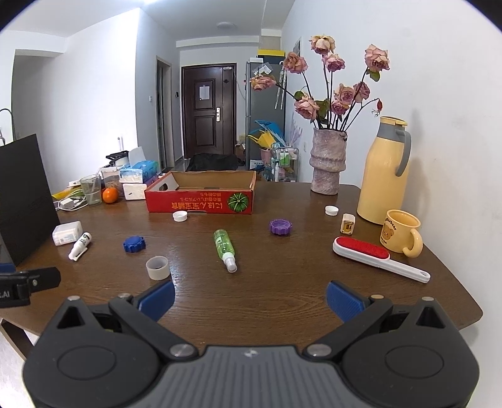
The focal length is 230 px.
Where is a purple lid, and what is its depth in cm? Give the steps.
Pixel: (279, 227)
Opposite edges: (269, 227), (291, 227)
Span in pixels = 291 - 269 = 22 px
Actual span ~ 5.3 cm
Depth = focal length * actual span / span in pixels = 230 * 5.3 / 22 = 55.4 cm
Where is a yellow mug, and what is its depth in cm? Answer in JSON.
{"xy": [400, 235], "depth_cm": 47.0}
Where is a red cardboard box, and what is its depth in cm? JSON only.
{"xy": [210, 191], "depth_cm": 63.7}
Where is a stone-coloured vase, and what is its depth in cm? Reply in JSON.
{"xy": [328, 143], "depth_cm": 73.3}
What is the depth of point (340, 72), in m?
1.114
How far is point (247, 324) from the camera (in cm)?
32.8
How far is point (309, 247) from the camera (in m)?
0.516
